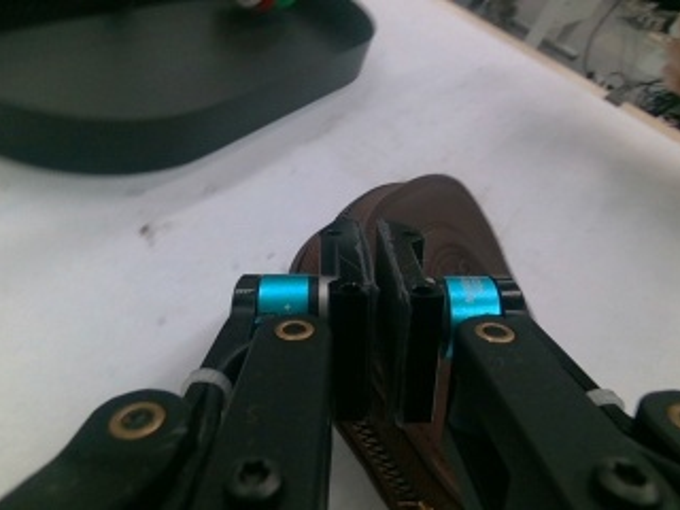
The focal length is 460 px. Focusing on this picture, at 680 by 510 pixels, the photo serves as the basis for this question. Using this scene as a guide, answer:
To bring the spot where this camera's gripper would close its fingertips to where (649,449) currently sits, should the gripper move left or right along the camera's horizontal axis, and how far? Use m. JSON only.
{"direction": "right", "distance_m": 0.032}

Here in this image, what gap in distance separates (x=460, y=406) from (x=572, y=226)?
0.851ft

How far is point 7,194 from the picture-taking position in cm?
17.7

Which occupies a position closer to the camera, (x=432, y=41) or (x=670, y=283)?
(x=670, y=283)

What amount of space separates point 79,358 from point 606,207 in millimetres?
336

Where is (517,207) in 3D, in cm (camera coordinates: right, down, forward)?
(11.1, -3.0, 29.1)

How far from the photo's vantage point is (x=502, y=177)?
0.311 meters

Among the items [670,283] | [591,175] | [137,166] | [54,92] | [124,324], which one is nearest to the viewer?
[124,324]

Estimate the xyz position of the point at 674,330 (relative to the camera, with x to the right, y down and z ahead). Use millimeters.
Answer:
(185, 42, 258)

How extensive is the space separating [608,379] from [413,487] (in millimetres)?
143

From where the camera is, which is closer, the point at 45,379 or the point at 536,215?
the point at 45,379

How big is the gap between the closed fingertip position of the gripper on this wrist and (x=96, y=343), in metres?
0.097

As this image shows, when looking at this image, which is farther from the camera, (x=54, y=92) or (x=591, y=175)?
(x=591, y=175)

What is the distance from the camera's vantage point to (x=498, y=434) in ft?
0.201

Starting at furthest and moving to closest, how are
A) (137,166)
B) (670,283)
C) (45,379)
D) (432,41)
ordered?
(432,41)
(670,283)
(137,166)
(45,379)

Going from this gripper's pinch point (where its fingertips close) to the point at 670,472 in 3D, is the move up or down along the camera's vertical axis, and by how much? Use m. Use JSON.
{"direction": "down", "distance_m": 0.017}

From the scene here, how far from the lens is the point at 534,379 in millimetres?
64

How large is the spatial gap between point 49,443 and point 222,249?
92 millimetres

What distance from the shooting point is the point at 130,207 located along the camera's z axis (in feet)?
0.631

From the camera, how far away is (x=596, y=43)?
9.438ft

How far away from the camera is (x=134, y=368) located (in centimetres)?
14.9

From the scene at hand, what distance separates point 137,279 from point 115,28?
0.646 ft

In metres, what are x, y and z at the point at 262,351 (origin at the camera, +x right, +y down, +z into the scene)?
(-0.012, 0.014, 0.069)

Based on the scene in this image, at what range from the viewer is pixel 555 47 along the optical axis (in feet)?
9.377

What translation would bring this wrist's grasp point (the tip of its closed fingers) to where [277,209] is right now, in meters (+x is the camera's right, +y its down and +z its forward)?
(-0.037, -0.029, 0.107)

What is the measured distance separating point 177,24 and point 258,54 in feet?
0.188

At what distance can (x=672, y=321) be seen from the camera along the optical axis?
0.264m
